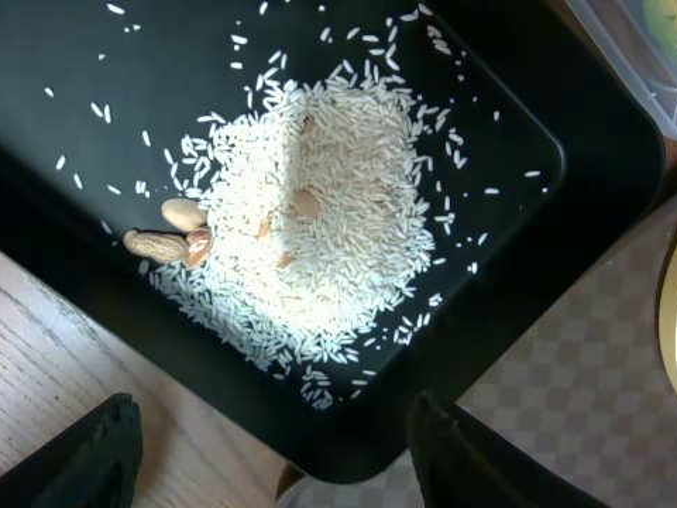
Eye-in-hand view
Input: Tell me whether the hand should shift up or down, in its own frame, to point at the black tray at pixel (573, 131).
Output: up
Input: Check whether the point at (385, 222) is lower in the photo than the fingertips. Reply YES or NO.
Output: NO
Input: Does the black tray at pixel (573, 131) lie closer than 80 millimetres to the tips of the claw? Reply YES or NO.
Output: NO
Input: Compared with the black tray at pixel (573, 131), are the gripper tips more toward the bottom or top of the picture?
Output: bottom
